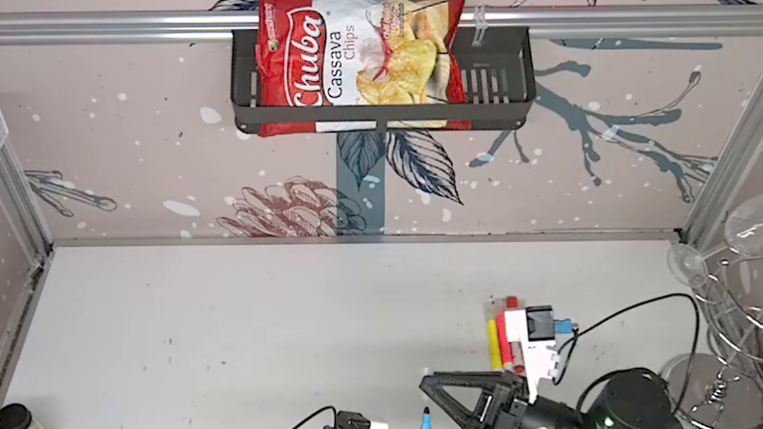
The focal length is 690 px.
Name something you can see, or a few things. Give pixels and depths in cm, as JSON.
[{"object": "red cassava chips bag", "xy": [328, 63], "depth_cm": 89.9}]
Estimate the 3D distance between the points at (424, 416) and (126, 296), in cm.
64.9
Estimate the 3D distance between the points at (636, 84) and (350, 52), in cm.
47.4
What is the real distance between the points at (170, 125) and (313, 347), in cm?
42.2
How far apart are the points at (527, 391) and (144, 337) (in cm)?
66.5
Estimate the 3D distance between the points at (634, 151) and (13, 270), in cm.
109.6
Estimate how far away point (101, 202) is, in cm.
121.5
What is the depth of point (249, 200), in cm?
121.7
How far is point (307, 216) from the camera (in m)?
1.248
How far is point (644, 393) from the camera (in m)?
0.597
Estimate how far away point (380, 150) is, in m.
1.150
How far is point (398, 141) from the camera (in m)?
1.142
